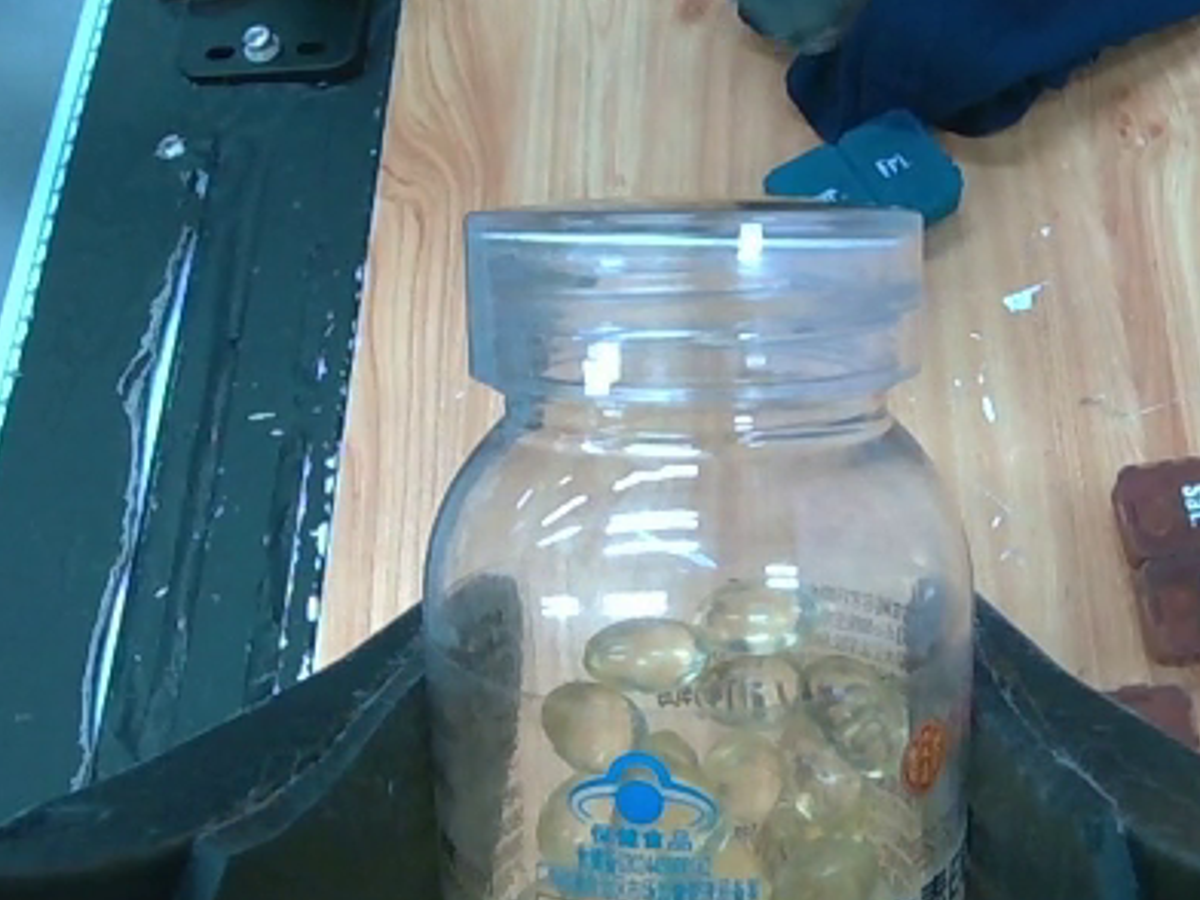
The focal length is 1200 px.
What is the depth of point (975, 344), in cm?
39.1
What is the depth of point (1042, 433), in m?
0.38
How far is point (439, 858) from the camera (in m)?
0.11
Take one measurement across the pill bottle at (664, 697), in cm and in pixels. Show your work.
Real size ~ 4.6 cm
Edge pixels: (433, 697), (968, 697)
Apparent size = 968 - 433 = 535 px
